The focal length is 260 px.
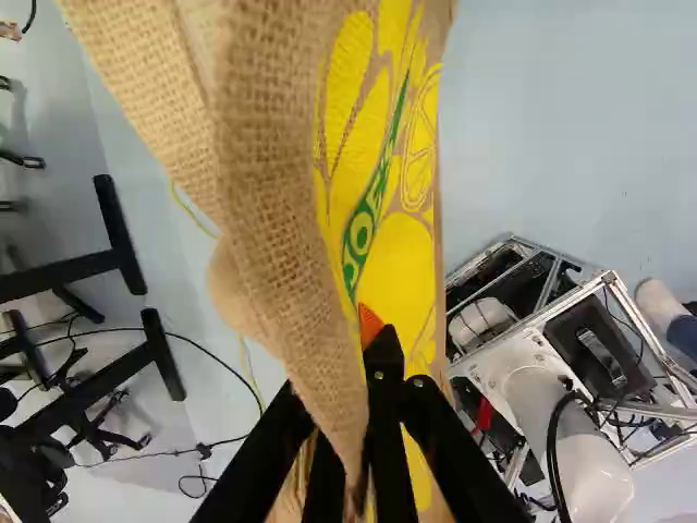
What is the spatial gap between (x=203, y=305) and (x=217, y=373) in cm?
41.3

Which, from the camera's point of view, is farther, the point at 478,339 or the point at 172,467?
the point at 172,467

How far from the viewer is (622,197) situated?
0.915m

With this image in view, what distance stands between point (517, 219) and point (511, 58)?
536 millimetres

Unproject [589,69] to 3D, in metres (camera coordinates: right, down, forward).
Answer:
(0.759, -0.661, 0.818)

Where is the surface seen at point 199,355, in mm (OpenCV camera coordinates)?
(-866, 463, 1416)

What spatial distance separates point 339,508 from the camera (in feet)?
0.259

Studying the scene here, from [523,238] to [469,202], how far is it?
0.250 metres

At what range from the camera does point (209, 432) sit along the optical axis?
1.597 m

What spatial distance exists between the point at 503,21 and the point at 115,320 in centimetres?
220.6

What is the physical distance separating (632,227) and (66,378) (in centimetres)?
298.7

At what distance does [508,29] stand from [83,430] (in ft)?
9.487

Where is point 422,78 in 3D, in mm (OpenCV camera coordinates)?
(44, -132, 177)

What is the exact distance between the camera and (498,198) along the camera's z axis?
0.977m

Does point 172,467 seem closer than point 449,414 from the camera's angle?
No

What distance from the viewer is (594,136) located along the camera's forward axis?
874mm

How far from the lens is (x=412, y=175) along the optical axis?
20.8 centimetres

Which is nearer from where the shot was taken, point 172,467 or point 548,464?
point 548,464

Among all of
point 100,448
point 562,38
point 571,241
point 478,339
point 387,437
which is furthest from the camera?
point 100,448

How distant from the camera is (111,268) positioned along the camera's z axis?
3.776ft

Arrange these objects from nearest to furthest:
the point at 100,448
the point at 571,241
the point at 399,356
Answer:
the point at 399,356 → the point at 571,241 → the point at 100,448

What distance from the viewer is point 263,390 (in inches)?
56.17

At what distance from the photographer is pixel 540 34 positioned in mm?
808
